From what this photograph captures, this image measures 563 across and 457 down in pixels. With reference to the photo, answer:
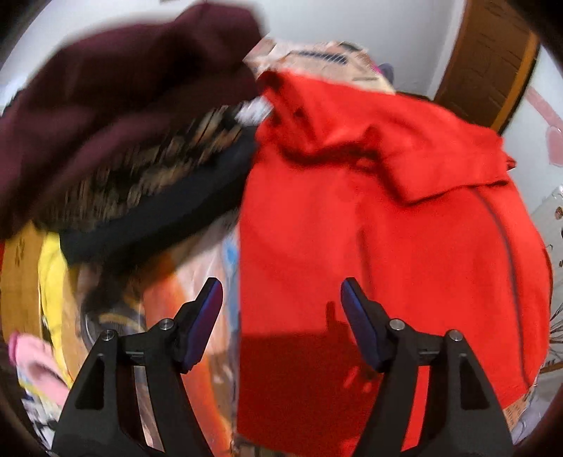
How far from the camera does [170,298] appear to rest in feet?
0.700

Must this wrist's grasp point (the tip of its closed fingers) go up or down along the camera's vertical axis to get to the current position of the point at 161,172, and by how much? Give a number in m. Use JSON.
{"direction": "up", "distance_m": 0.078}

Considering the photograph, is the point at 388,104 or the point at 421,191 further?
the point at 388,104

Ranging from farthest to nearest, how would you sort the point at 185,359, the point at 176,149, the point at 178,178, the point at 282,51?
the point at 282,51 > the point at 178,178 > the point at 176,149 > the point at 185,359

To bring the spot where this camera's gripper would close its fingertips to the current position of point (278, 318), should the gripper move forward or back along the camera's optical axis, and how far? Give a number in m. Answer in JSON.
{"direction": "forward", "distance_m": 0.024}

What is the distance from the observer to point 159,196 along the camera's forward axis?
0.157 metres

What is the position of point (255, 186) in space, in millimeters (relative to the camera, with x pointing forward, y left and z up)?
(212, 27, 41)

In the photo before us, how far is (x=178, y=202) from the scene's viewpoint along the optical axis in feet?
0.581

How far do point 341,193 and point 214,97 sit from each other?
0.152 metres

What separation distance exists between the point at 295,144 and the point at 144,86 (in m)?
0.163

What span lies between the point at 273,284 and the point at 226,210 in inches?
5.12

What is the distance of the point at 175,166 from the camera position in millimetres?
148

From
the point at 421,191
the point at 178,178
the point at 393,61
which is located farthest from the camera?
the point at 393,61

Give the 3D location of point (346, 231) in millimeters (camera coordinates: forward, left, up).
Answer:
(187, -57, -4)

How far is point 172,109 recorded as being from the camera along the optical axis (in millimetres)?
108

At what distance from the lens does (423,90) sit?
1.420 metres

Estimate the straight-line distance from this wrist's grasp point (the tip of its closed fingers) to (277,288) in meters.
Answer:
0.037

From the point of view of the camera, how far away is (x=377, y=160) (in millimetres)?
209

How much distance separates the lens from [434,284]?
147 millimetres

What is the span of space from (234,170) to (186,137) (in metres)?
0.071

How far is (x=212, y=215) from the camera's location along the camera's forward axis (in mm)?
251

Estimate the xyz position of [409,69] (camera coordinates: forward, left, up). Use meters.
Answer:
(1.205, -1.077, 1.342)

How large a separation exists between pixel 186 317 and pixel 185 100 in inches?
4.96

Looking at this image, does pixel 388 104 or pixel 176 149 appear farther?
pixel 388 104

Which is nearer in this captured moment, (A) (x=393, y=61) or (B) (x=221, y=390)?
(B) (x=221, y=390)

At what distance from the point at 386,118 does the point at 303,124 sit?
0.401ft

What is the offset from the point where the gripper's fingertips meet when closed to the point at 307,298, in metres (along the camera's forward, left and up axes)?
(0.030, -0.020, -0.020)
